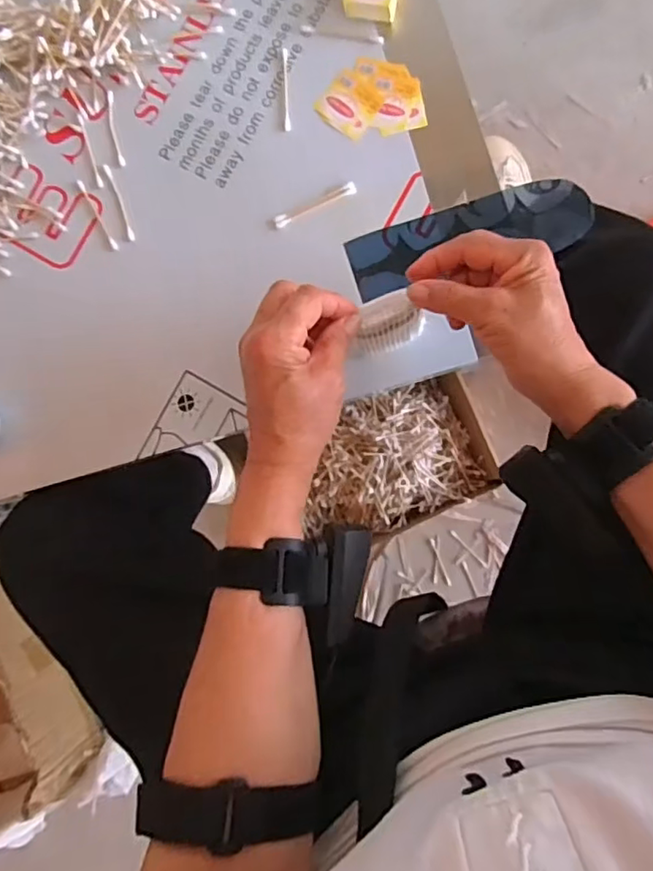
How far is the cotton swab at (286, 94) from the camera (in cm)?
49.9
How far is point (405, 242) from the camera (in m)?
0.469
